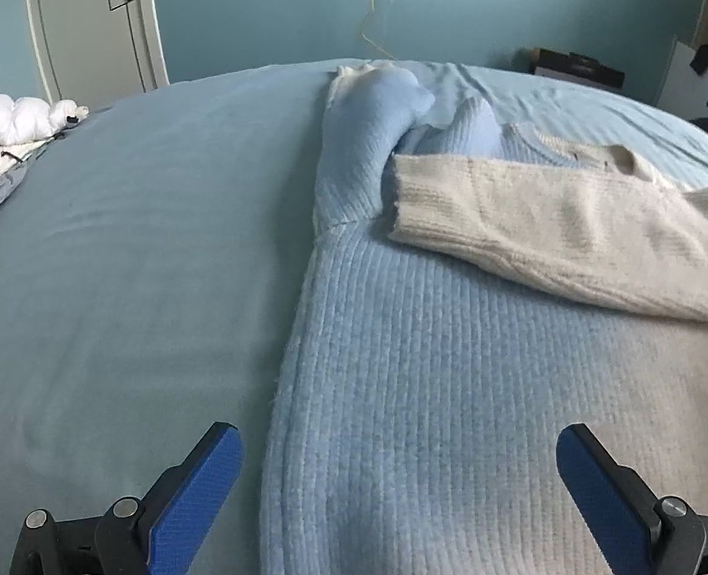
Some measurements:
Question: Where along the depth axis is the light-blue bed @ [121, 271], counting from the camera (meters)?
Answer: 0.304m.

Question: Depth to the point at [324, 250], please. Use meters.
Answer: 0.275m.

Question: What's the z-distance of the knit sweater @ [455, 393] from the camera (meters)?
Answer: 0.209m.

